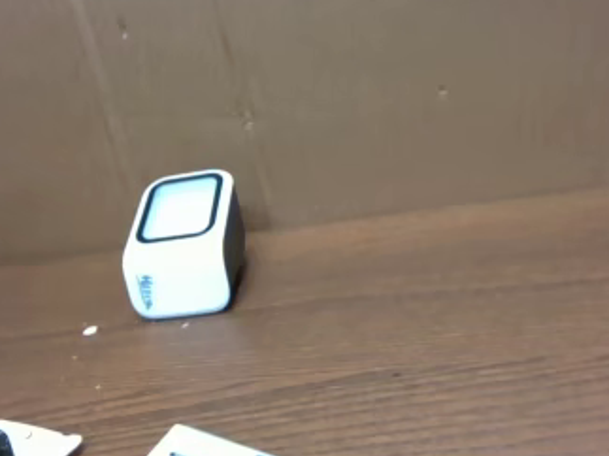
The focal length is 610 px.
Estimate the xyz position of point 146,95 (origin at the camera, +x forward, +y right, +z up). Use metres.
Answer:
(0.625, -0.161, 0.135)

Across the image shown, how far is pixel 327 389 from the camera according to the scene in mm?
399

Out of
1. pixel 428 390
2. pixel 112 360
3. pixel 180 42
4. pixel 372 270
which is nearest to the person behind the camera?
pixel 428 390

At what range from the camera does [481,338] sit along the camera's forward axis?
0.41 metres

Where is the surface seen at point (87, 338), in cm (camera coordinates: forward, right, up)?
(52.5, -18.7, -9.5)

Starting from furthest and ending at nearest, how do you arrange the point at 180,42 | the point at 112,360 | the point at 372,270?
the point at 180,42
the point at 372,270
the point at 112,360

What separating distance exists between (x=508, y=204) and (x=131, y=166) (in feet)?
1.29

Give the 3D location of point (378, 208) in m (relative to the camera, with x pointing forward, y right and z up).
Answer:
(0.639, 0.077, 0.020)

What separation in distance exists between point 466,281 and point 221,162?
290 mm

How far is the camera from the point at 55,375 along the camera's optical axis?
1.570 feet

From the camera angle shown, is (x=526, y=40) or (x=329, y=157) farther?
(x=329, y=157)

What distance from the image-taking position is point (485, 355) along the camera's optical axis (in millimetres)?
397

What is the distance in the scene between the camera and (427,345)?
41.8 centimetres

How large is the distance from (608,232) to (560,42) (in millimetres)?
177

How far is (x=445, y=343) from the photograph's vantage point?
0.42 meters

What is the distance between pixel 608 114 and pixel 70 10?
0.52 m

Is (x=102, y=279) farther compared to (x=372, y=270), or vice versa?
(x=102, y=279)

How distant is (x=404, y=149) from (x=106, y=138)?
0.31 m

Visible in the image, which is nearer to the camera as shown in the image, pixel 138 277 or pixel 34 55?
pixel 138 277

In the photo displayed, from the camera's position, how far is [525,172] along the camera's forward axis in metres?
0.60

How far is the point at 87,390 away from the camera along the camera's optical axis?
451 millimetres

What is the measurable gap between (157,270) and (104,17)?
26.6cm

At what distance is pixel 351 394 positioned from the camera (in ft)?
1.27
